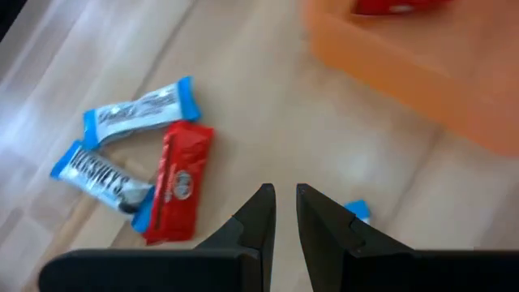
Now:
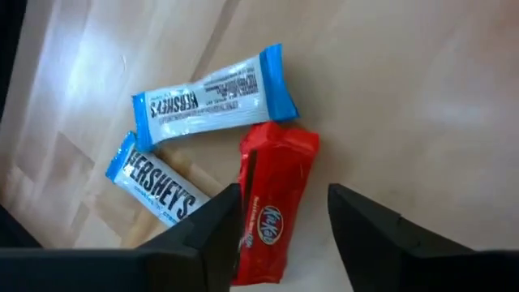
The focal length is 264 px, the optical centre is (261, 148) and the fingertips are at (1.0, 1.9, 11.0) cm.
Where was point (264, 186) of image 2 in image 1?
[179, 156]
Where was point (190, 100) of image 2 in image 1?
[130, 110]
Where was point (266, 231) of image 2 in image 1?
[180, 189]
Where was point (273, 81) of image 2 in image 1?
[186, 96]
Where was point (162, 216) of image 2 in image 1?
[101, 195]
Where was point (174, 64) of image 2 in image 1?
[119, 90]
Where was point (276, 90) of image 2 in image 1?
[188, 101]
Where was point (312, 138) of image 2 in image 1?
[210, 129]
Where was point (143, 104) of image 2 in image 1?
[92, 116]
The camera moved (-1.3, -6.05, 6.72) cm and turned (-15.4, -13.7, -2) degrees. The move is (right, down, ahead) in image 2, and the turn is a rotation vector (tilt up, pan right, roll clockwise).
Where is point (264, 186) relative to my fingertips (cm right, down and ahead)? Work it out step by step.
Match in image 1: (179, 156)
Lens distortion: small
With the camera's turn undone = (179, 156) rotated by (15.4, 13.7, 2) degrees = (245, 83)
Shift in y = 83 - 186 = -103 px
Pixels from centre = 83 - 148 = -65 px
Depth = (focal length * move down - pixels from centre * move ahead) / shift = (264 * (-6.05) - (-65) * 6.72) / (-103) = (-1597.2 - (-436.8)) / (-103) = -1160.4 / (-103) = 11.3 cm
Right of the camera = (x - centre x) * depth / focal length = (264 - 261) * 11.3 / 264 = 0.1 cm
Down from the camera = (y - centre y) * depth / focal length = (186 - 148) * 11.3 / 264 = 1.6 cm
Offset = (right, down, depth) - fingertips = (0.1, 1.6, 11.3) - (1.0, 1.9, 11.0) = (-0.9, -0.3, 0.3) cm
Between the fingers? yes
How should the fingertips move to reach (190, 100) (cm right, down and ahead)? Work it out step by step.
Match in image 1: (130, 110)
Lens distortion: small
With the camera's turn undone = (130, 110) rotated by (15.4, 13.7, 2) degrees = (198, 36)
Shift in y = 36 - 100 = -64 px
Pixels from centre = 36 - 148 = -112 px
Depth = (focal length * move down - pixels from centre * move ahead) / shift = (264 * (-6.05) - (-112) * 6.72) / (-64) = (-1597.2 - (-752.64)) / (-64) = -844.56 / (-64) = 13.2 cm
Right of the camera = (x - centre x) * depth / focal length = (190 - 261) * 13.2 / 264 = -3.5 cm
Down from the camera = (y - centre y) * depth / focal length = (100 - 148) * 13.2 / 264 = -2.4 cm
Offset = (right, down, depth) - fingertips = (-3.5, -2.4, 13.2) - (1.0, 1.9, 11.0) = (-4.5, -4.3, 2.2) cm
Between the fingers? no
